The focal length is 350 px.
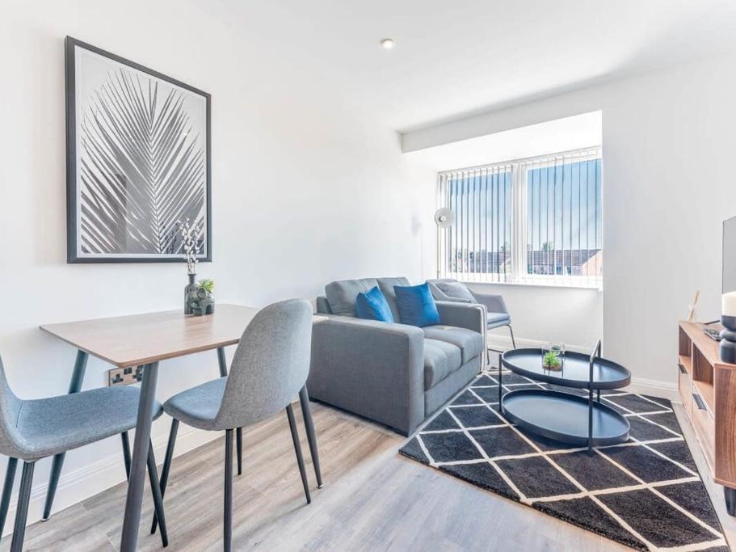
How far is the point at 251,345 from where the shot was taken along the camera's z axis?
1183mm

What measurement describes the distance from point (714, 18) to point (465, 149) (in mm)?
2022

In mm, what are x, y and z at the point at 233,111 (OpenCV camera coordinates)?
(-868, -1053, 2248)

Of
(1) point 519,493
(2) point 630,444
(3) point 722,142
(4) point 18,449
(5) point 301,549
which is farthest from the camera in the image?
(3) point 722,142

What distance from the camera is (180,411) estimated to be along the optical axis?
4.29ft

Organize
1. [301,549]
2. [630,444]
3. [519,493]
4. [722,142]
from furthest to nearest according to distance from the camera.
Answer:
[722,142]
[630,444]
[519,493]
[301,549]

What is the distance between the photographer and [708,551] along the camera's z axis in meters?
1.31

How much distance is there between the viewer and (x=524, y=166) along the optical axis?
13.8 feet

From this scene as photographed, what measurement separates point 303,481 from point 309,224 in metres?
1.88

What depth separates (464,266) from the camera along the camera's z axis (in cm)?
470

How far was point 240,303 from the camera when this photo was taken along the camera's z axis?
232cm

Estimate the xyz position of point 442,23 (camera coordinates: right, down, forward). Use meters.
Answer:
(0.45, -1.55, 2.20)

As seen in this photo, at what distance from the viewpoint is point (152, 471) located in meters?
1.24

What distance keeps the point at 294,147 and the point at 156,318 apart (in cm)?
163

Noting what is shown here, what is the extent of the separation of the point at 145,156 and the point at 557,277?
402 cm

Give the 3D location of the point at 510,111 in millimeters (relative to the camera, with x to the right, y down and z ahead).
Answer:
(1339, -1552, 3370)

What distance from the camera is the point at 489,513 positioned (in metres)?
1.52

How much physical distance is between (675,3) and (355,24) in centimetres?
183

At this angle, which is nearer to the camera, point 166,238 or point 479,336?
point 166,238

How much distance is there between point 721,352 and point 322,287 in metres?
2.41

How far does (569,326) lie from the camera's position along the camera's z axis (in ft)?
12.7

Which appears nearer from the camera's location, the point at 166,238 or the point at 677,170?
the point at 166,238

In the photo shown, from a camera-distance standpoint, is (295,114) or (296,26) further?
(295,114)
